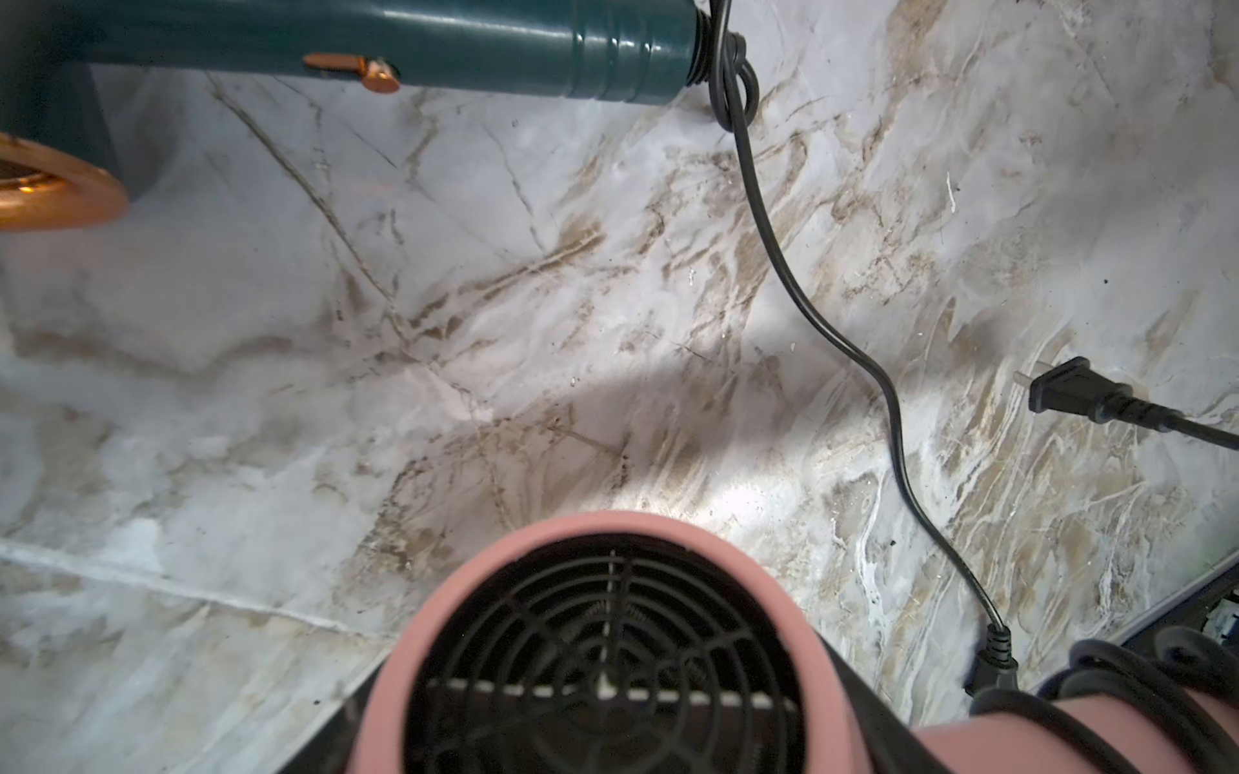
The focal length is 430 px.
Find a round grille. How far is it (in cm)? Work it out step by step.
Position in the image: (608, 659)
Edges: (429, 654), (786, 654)
Apparent span = 786 - 429 = 357 px
Real span: about 5.6 cm
Distance from the camera = focal length * real span / apparent span = 430 * 5.6 / 357 = 6.7 cm
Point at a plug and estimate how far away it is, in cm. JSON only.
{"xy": [996, 670], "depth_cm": 25.5}
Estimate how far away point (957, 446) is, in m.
0.238
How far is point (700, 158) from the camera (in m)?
0.174
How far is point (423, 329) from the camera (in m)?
0.155
